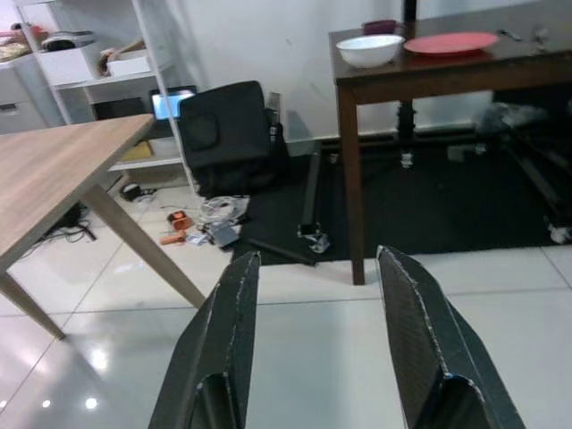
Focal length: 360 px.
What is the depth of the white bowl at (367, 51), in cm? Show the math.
Actual size ≈ 12.9 cm
Edge pixels: (340, 54), (396, 48)
Size in the image = √((396 − 340)² + (54 − 48)²) = 56 px
Depth = focal length × actual size / size in the image = 360 × 12.9 / 56 = 82.9 cm
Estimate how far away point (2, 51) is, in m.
1.549
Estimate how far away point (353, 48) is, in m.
0.835
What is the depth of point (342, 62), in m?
0.885
